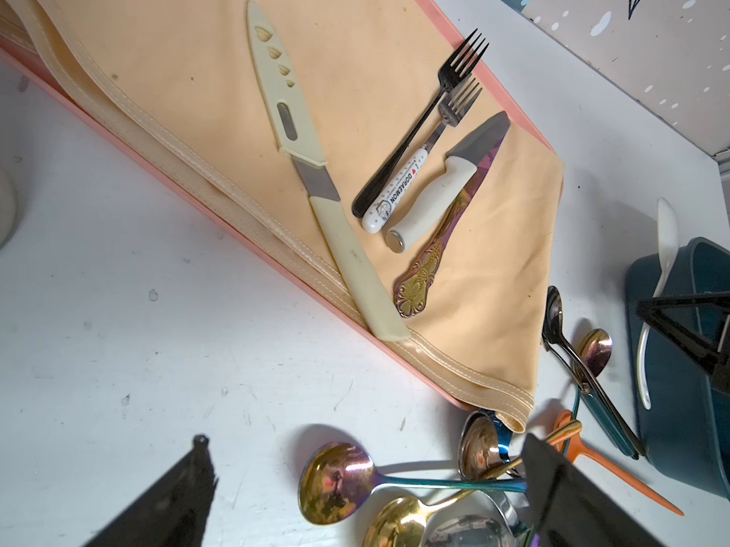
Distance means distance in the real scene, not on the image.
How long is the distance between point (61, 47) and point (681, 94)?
0.778 metres

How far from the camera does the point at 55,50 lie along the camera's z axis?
15.4cm

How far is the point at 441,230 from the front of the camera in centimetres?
25.7

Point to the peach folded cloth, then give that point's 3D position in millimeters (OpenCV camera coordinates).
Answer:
(187, 81), at (-104, -105, 192)

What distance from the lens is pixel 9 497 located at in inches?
5.46

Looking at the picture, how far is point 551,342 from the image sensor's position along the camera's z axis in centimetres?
30.1

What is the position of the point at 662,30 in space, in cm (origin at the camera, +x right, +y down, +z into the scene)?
(40.7, -31.2, 44.1)

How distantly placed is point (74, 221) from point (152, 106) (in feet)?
0.230

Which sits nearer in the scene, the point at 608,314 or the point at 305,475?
the point at 305,475

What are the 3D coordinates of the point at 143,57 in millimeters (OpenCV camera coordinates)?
(-123, -113, 183)

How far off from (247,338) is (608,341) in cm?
34.1

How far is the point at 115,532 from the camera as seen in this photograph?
0.220ft

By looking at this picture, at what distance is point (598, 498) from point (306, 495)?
14.5 cm

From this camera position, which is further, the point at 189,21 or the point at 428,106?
the point at 428,106

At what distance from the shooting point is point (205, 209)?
18.2 cm

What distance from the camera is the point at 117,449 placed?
156 millimetres

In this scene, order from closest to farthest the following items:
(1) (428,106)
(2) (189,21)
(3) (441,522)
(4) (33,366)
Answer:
(4) (33,366)
(2) (189,21)
(3) (441,522)
(1) (428,106)

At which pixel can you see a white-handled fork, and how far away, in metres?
(398,192), 0.234 metres

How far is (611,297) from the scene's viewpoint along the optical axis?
0.368m
